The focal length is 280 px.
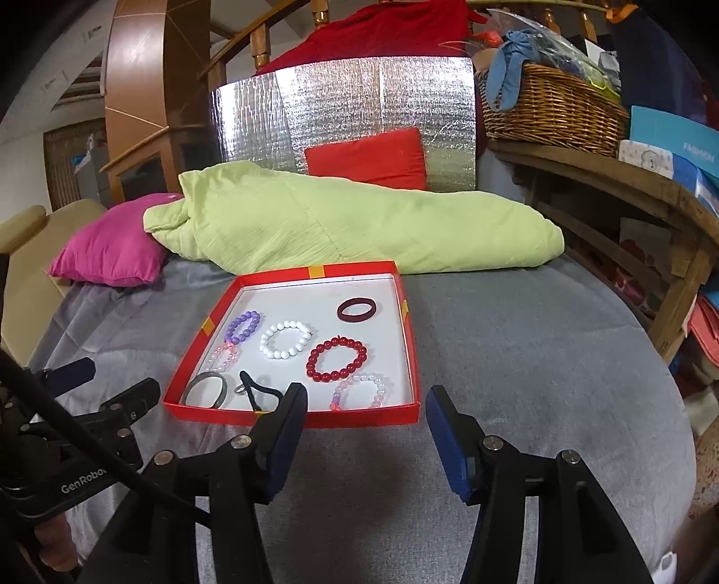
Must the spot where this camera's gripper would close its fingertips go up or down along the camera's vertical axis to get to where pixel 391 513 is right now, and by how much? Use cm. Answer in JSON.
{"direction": "down", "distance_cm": 11.0}

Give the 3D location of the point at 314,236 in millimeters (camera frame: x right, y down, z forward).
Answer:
(-85, -136, 453)

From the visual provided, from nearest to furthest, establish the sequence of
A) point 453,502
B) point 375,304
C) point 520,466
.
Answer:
point 520,466 → point 453,502 → point 375,304

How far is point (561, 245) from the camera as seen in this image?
1.311 ft

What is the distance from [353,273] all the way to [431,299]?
0.429 feet

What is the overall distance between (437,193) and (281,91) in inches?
30.08

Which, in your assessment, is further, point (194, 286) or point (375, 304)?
point (194, 286)

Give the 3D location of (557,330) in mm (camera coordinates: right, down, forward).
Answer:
(262, 19, 309)

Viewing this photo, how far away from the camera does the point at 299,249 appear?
18.21 inches

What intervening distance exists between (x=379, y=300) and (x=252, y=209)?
0.283 m

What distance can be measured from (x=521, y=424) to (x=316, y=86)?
3.632 ft

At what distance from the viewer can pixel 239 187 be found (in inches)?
18.55

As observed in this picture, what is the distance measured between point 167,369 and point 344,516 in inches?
12.02

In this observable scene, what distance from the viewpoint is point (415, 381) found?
0.243 meters

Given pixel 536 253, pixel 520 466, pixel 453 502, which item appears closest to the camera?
pixel 520 466

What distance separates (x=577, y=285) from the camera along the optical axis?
384 millimetres

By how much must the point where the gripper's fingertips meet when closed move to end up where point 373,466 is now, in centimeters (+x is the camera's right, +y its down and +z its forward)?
(0.6, 8.5, 7.2)

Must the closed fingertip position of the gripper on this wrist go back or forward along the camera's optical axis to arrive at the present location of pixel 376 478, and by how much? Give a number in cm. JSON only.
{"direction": "forward", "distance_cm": 6.3}

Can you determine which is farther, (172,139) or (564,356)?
(172,139)

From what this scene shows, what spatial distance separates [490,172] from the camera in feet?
2.952

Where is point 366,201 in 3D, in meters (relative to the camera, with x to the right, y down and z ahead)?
(0.004, -0.201, 0.449)

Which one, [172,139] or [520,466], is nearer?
[520,466]

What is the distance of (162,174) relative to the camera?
2.346ft

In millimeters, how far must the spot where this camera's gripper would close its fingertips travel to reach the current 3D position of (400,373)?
152

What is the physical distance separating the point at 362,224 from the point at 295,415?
0.396m

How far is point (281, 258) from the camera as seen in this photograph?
0.472m

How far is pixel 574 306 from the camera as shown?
0.347 meters
